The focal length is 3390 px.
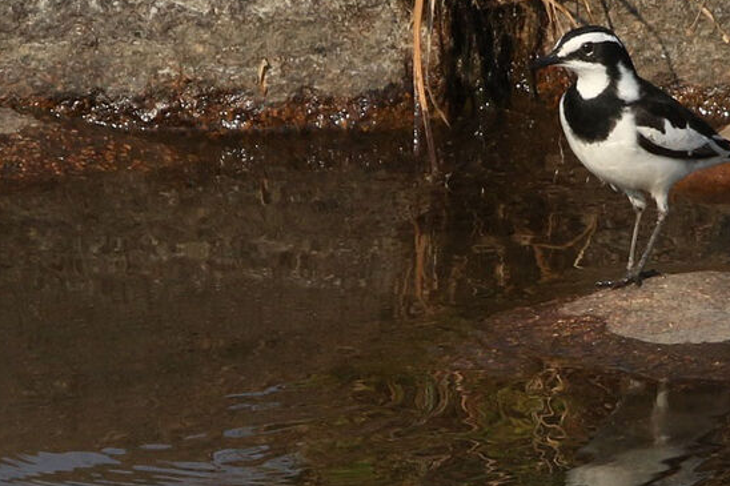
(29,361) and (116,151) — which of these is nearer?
(29,361)

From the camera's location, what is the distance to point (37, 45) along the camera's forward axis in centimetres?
1459

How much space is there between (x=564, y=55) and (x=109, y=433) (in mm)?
3010

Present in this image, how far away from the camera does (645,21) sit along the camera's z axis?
598 inches

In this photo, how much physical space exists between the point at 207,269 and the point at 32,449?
118 inches

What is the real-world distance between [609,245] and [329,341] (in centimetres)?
229

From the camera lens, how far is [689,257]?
1230 centimetres

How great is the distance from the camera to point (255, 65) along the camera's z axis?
48.5 feet

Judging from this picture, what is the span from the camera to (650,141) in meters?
11.2

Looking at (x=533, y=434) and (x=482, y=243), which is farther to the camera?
(x=482, y=243)

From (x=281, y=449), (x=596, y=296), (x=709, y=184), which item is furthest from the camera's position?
(x=709, y=184)

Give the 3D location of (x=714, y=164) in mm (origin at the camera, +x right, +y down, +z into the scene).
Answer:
(1244, -280, 12038)

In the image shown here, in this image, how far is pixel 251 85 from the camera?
14784 millimetres

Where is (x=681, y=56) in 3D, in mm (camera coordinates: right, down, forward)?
(1422, -839, 15224)

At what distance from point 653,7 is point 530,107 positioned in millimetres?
719

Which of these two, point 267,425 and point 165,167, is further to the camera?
point 165,167

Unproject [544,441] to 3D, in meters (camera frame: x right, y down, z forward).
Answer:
(0.48, 0.54, 9.16)

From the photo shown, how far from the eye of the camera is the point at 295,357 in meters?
10.3

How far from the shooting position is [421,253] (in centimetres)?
1231

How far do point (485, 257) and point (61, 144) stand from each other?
2442 millimetres

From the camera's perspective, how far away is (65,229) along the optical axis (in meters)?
12.5

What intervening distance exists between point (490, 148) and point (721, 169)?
3.96 ft

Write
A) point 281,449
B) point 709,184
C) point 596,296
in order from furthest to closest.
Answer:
point 709,184 > point 596,296 > point 281,449
